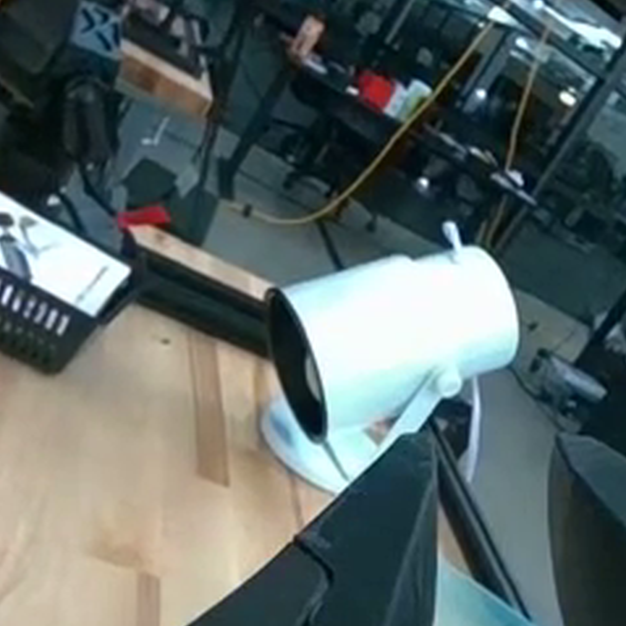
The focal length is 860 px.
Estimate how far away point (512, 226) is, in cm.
438.4
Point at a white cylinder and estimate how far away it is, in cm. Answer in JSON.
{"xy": [399, 320], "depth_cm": 54.9}
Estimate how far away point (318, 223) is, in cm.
409.3
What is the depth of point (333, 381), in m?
0.529
